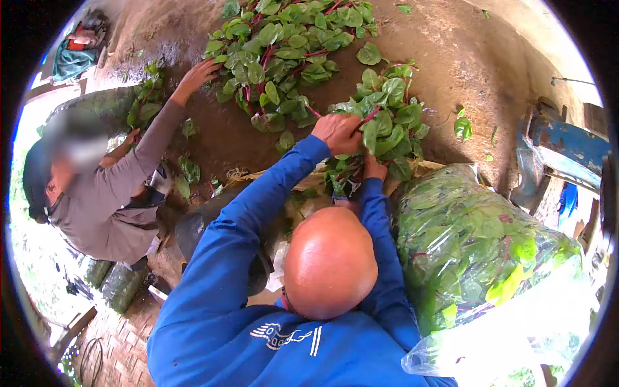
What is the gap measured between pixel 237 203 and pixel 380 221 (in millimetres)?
289

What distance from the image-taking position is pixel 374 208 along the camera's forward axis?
0.417 metres

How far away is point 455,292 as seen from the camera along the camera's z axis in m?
0.194

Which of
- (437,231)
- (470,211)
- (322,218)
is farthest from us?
(437,231)

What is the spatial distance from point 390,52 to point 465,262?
1.858 feet

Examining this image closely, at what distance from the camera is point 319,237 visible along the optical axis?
0.633ft

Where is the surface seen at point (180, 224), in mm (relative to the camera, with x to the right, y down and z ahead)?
(-657, 110, 809)

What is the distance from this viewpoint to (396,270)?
34.0 cm

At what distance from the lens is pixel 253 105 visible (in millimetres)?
517

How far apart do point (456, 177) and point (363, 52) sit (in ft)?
1.422

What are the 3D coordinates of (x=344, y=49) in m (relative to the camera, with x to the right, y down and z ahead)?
(0.090, -0.442, 0.442)

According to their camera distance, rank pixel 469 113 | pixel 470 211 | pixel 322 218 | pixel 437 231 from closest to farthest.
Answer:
pixel 322 218 → pixel 470 211 → pixel 437 231 → pixel 469 113

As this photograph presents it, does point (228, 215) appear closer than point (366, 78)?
Yes

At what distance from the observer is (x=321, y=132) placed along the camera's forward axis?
1.293 ft

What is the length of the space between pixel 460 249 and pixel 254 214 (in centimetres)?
34.6

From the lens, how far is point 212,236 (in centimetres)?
27.8

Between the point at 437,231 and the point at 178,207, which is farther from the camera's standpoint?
the point at 178,207

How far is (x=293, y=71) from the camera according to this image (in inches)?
18.31

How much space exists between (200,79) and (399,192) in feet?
2.387

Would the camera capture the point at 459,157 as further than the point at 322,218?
Yes

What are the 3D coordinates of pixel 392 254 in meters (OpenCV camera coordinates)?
(0.154, 0.102, 0.361)

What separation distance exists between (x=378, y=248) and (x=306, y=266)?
0.236 metres

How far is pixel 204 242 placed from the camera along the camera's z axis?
271 mm
